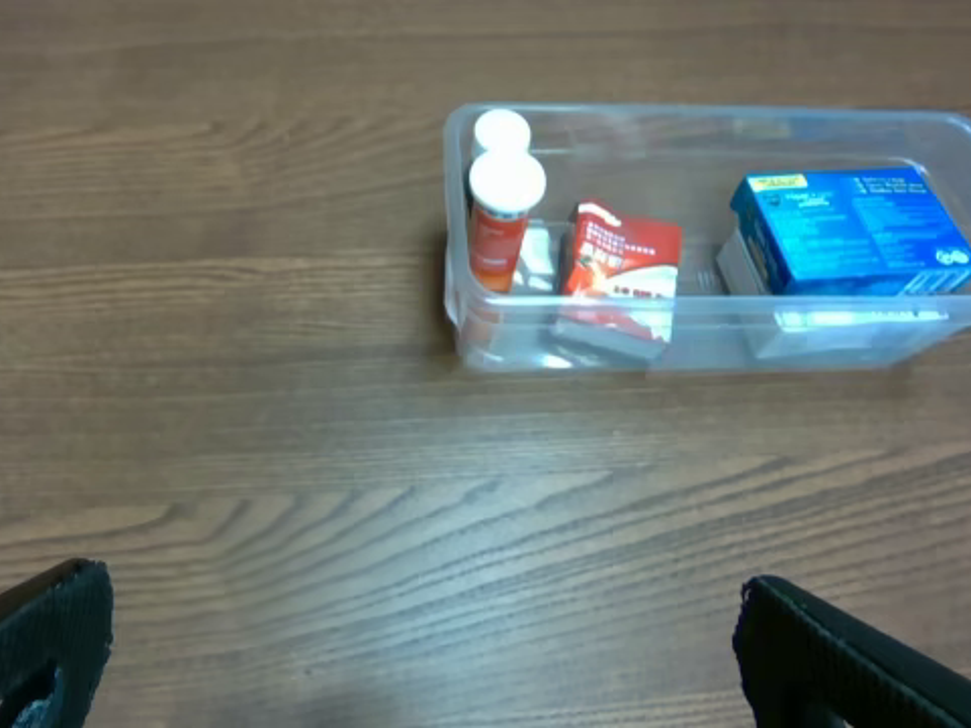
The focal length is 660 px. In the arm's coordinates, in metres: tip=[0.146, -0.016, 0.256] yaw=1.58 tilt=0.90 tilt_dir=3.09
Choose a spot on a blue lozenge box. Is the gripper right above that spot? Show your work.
Blue lozenge box: at (848, 231)
Where the gripper would land: (381, 654)
Error right in the image ≈ 0.264 m
Error up in the image ≈ 0.226 m
Image right, in the arm's axes = (cos(yaw), sin(yaw)) = (cos(1.58), sin(1.58)) = (-0.009, 1.000)
Image up, in the arm's axes = (-sin(yaw), cos(yaw)) = (-1.000, -0.009)
Move = error right · image right + error up · image up = 0.264 · (-0.009, 1.000) + 0.226 · (-1.000, -0.009) = (-0.228, 0.262) m
Target = tip + move = (0.146, -0.016) + (-0.228, 0.262) = (-0.082, 0.246) m
Length of the move = √((-0.228)² + 0.262²) = 0.347 m
Lined up (within 0.02 m)? 0.347 ≥ 0.02, so no
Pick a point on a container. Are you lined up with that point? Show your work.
Container: at (658, 160)
Where the gripper would land: (381, 654)
Error right in the image ≈ 0.163 m
Error up in the image ≈ 0.281 m
Image right, in the arm's axes = (cos(yaw), sin(yaw)) = (cos(1.58), sin(1.58)) = (-0.009, 1.000)
Image up, in the arm's axes = (-sin(yaw), cos(yaw)) = (-1.000, -0.009)
Move = error right · image right + error up · image up = 0.163 · (-0.009, 1.000) + 0.281 · (-1.000, -0.009) = (-0.282, 0.160) m
Target = tip + move = (0.146, -0.016) + (-0.282, 0.160) = (-0.136, 0.144) m
Length of the move = √((-0.282)² + 0.160²) = 0.324 m
Lined up (within 0.02 m)? 0.324 ≥ 0.02, so no
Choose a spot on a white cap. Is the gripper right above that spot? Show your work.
White cap: at (506, 174)
Where the gripper would land: (381, 654)
Error right in the image ≈ 0.048 m
Error up in the image ≈ 0.195 m
Image right, in the arm's axes = (cos(yaw), sin(yaw)) = (cos(1.58), sin(1.58)) = (-0.009, 1.000)
Image up, in the arm's axes = (-sin(yaw), cos(yaw)) = (-1.000, -0.009)
Move = error right · image right + error up · image up = 0.048 · (-0.009, 1.000) + 0.195 · (-1.000, -0.009) = (-0.195, 0.046) m
Target = tip + move = (0.146, -0.016) + (-0.195, 0.046) = (-0.049, 0.030) m
Length of the move = √((-0.195)² + 0.046²) = 0.200 m
Lined up (within 0.02 m)? 0.200 ≥ 0.02, so no
